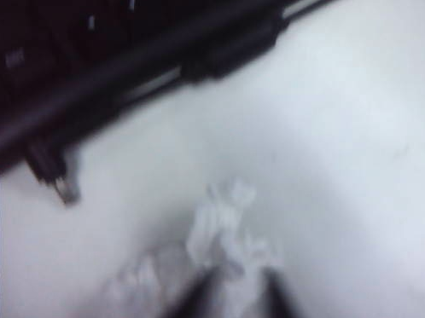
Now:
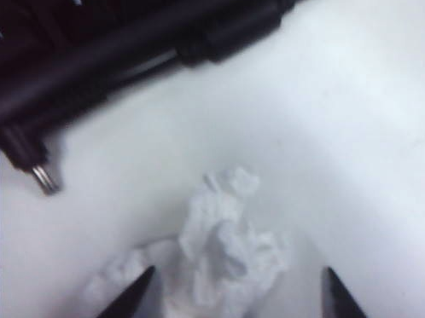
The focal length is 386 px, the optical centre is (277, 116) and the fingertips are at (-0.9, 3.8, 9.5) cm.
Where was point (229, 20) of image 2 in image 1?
[228, 40]
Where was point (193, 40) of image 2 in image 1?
[195, 59]
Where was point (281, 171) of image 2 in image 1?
[275, 183]
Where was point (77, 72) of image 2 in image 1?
[92, 91]
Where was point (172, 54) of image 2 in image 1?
[177, 72]
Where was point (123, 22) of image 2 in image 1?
[132, 43]
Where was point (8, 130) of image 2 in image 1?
[32, 145]
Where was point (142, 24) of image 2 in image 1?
[149, 44]
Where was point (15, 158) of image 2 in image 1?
[38, 171]
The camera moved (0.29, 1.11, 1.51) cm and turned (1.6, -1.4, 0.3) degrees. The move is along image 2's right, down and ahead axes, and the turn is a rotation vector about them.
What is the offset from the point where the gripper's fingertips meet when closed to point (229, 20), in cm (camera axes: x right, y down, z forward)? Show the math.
Match in image 1: (228, 40)
Lens distortion: small
With the camera's turn undone = (228, 40) rotated by (-1.6, 1.4, -0.3) degrees = (237, 52)
Parallax in y = 52 − 20 = 32 px
Pixels from centre = 52 − 116 = -64 px
Depth = (focal length × move down − pixels from centre × move ahead) / parallax = (386 × 1.11 − (-64) × 1.51) / 32 = (428.46 − (-96.64)) / 32 = 525.1 / 32 = 16.4 cm
Right of the camera = (x − centre x) × depth / focal length = (229 − 277) × 16.4 / 386 = -2.0 cm
Down from the camera = (y − centre y) × depth / focal length = (20 − 116) × 16.4 / 386 = -4.1 cm
From the fingertips = (right, down, depth) − fingertips = (-2.0, -4.1, 16.4) − (-0.9, 3.8, 9.5) = (-1.1, -7.9, 6.9) cm
Is that point where the fingertips would close? no
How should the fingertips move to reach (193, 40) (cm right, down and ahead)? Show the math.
Match in image 1: (195, 59)
Lens distortion: small
With the camera's turn undone = (195, 59) rotated by (-1.6, 1.4, -0.3) degrees = (205, 71)
Parallax in y = 71 − 40 = 31 px
Pixels from centre = 71 − 116 = -45 px
Depth = (focal length × move down − pixels from centre × move ahead) / parallax = (386 × 1.11 − (-45) × 1.51) / 31 = (428.46 − (-67.95)) / 31 = 496.41 / 31 = 16.0 cm
Right of the camera = (x − centre x) × depth / focal length = (193 − 277) × 16.0 / 386 = -3.5 cm
Down from the camera = (y − centre y) × depth / focal length = (40 − 116) × 16.0 / 386 = -3.2 cm
From the fingertips = (right, down, depth) − fingertips = (-3.5, -3.2, 16.0) − (-0.9, 3.8, 9.5) = (-2.6, -7.0, 6.5) cm
Is that point where the fingertips would close? no
